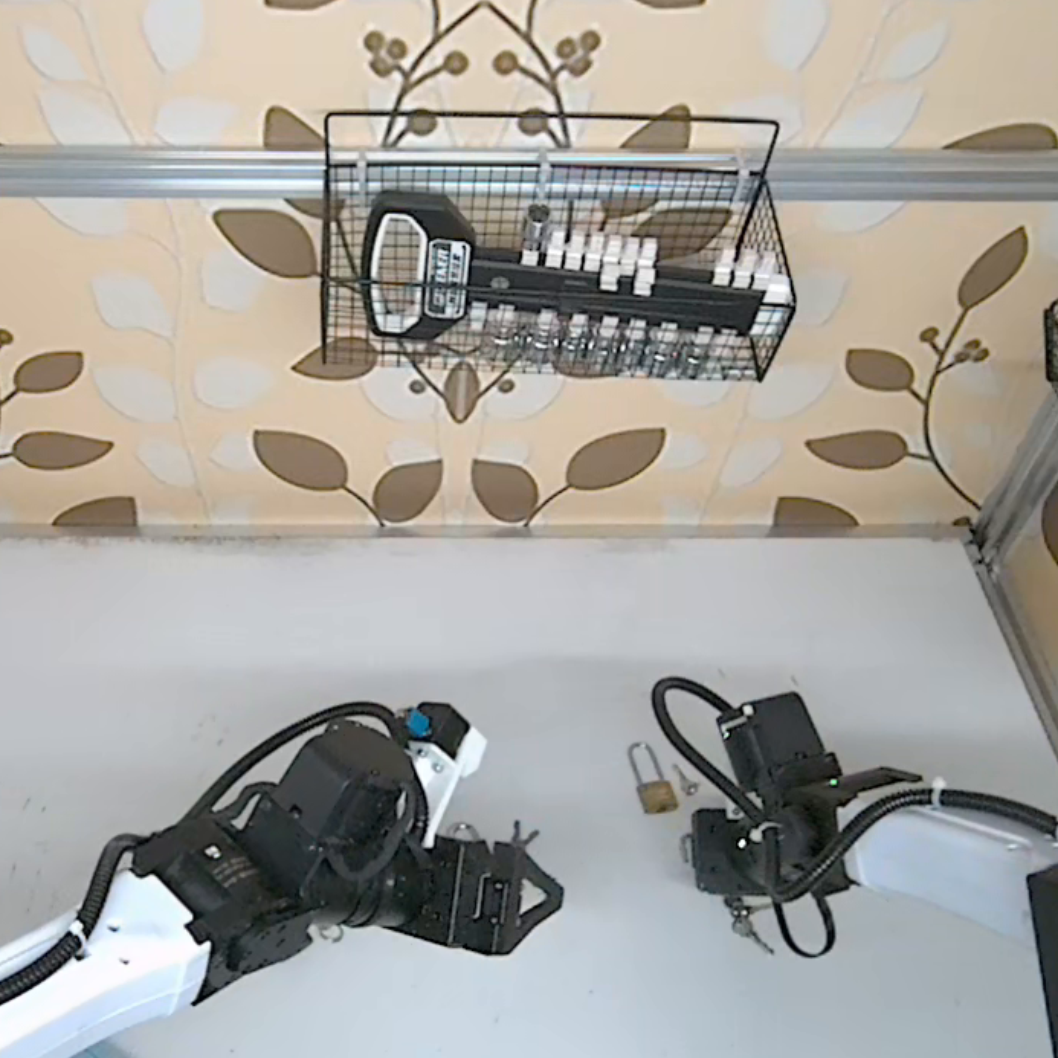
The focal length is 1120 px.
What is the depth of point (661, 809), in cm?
100.9
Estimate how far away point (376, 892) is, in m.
0.66
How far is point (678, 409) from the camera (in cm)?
115.0
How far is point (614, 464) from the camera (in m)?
1.20
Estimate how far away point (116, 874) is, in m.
0.56
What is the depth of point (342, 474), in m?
1.21
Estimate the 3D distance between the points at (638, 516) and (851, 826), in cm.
62.6
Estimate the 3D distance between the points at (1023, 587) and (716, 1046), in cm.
69.5
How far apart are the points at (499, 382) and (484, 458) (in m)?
0.10
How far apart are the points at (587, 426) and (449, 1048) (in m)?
0.63
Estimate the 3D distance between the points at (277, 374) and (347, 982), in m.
0.58
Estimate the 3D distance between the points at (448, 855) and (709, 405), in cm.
65.2
